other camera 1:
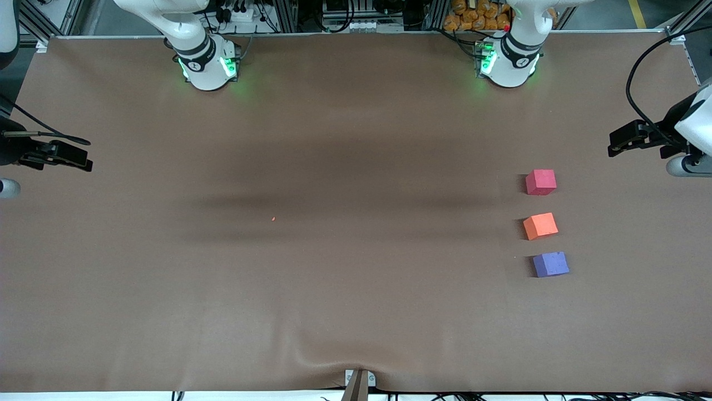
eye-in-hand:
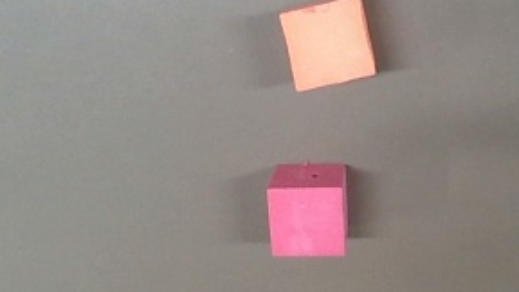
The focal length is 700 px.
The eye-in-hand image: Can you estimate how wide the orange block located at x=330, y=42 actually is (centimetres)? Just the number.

6.3

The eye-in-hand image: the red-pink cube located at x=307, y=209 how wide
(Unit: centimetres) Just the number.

6.3

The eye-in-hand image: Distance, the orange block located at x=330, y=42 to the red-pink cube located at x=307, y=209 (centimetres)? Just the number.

13.5

